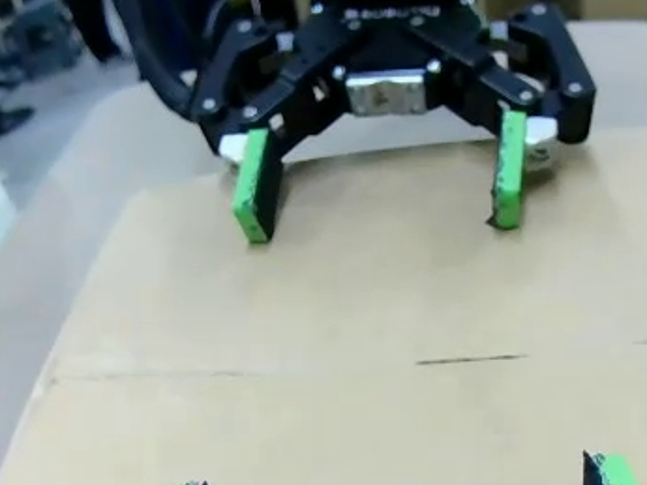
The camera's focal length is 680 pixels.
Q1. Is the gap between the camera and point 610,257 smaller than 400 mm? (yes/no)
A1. yes

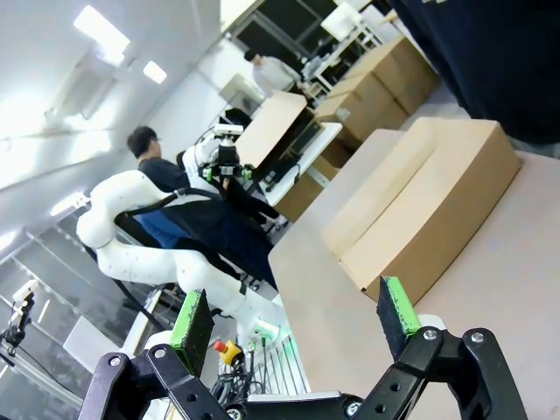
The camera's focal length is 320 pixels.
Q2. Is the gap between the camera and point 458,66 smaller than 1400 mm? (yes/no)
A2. yes

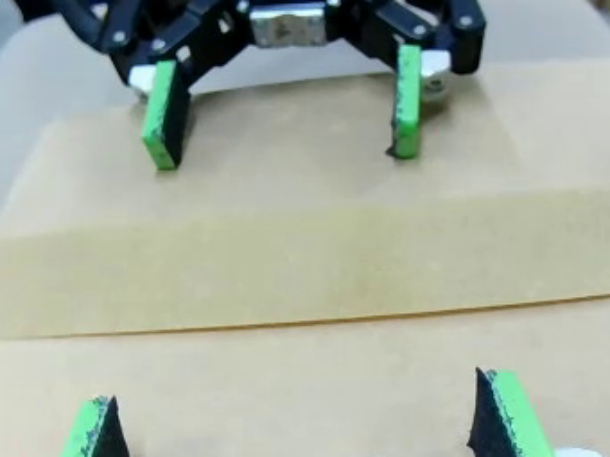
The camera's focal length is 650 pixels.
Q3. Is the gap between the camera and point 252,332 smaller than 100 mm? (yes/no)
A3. no

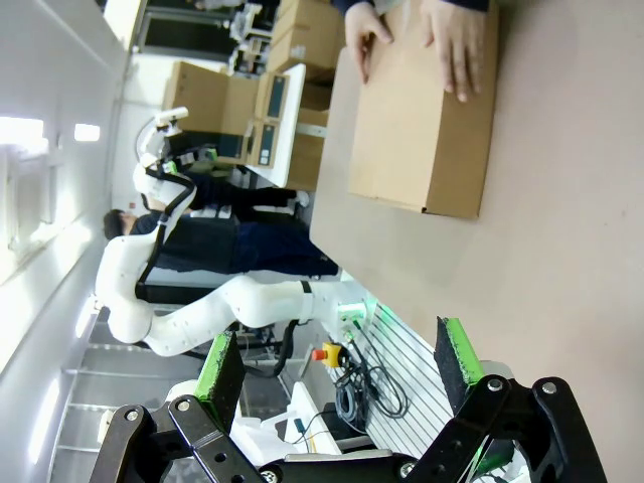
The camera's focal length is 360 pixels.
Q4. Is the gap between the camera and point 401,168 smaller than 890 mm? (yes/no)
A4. yes

